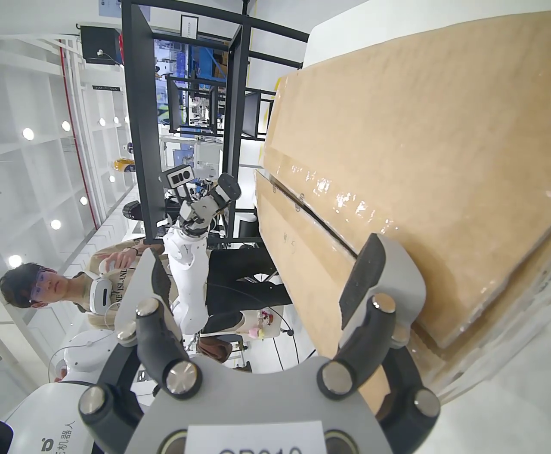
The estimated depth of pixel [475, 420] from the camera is 19 centimeters.
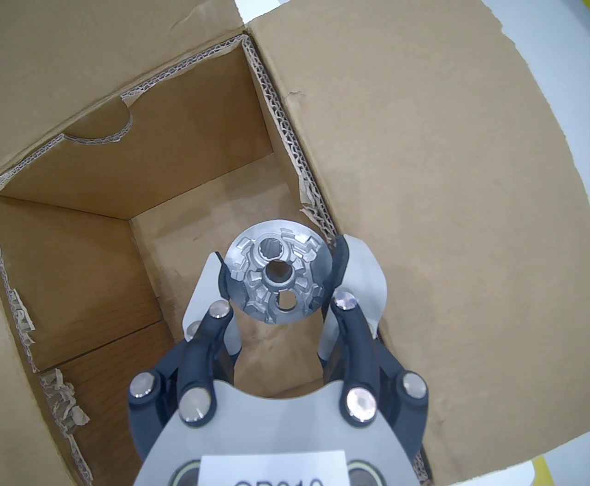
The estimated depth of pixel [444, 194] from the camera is 11 centimeters.
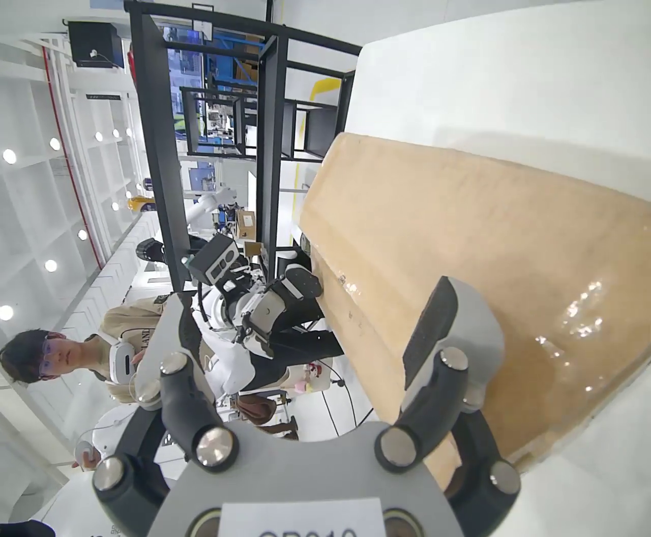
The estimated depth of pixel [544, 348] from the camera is 9 centimeters.
